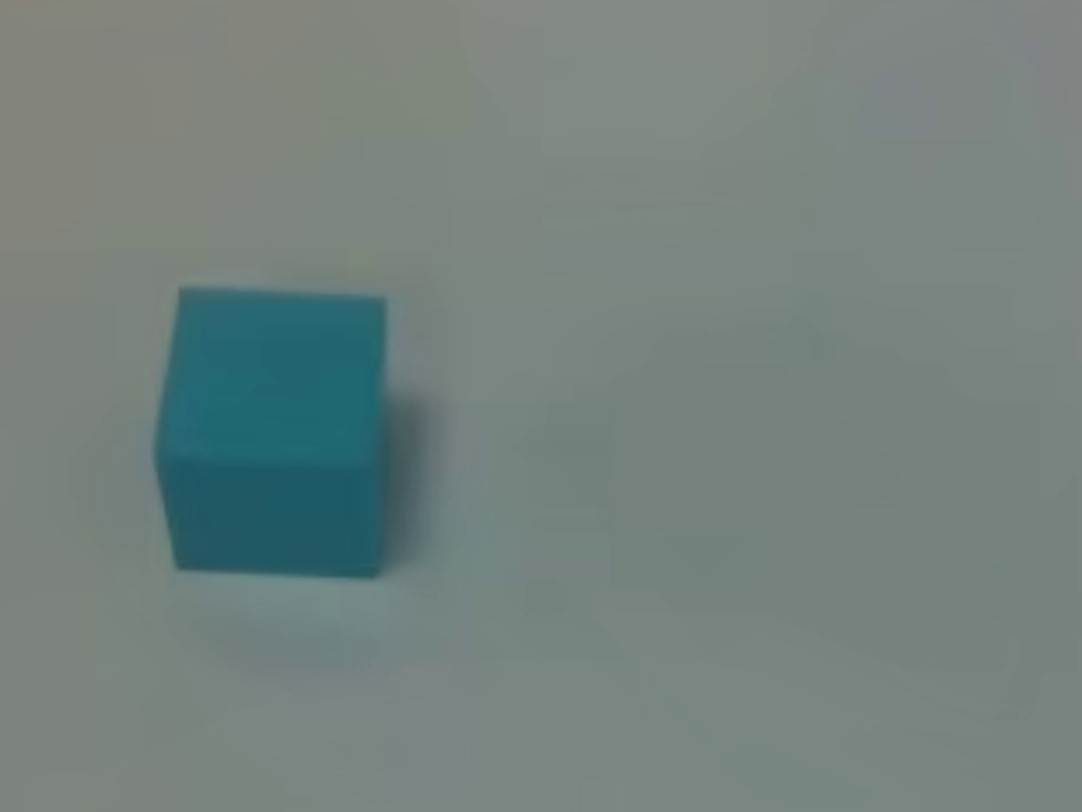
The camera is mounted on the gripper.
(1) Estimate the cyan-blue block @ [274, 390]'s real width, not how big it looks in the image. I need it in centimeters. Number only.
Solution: 4.1
